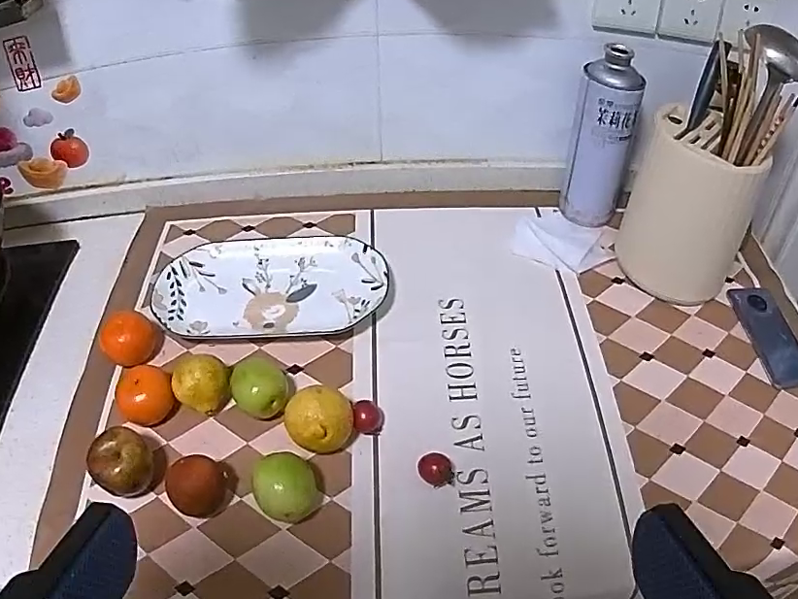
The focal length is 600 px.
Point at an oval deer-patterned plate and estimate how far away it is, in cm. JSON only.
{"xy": [183, 308], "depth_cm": 67.1}
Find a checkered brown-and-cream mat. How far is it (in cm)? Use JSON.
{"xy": [232, 589], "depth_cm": 46.4}
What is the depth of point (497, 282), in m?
0.697
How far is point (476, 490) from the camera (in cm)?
52.3
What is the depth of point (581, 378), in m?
0.603
